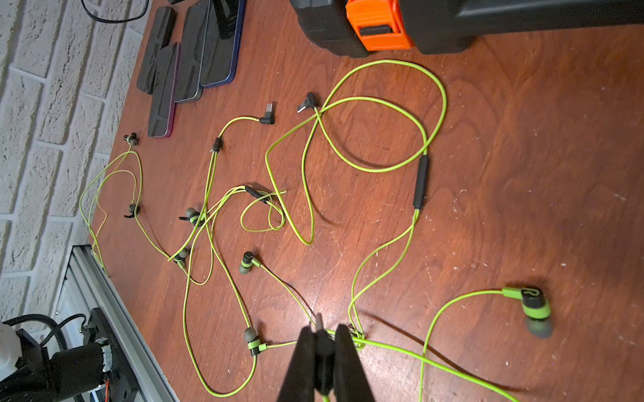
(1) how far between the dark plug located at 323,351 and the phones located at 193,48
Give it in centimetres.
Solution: 43.3 cm
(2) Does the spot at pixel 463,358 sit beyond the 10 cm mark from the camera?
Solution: yes
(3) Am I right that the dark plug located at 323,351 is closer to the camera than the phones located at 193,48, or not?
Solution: yes
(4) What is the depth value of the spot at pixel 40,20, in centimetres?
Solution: 46.0 cm
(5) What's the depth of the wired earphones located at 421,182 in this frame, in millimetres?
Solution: 182 mm
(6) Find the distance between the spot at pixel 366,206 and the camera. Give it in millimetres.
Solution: 210 mm
